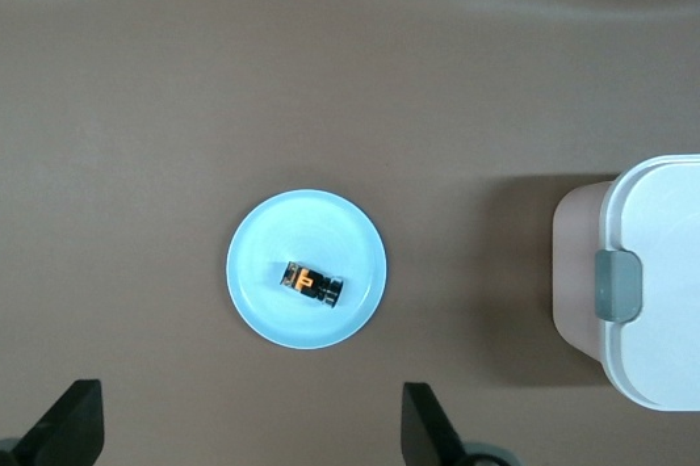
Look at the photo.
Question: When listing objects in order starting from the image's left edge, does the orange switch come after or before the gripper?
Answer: After.

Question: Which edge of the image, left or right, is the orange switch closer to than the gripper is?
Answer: Right.

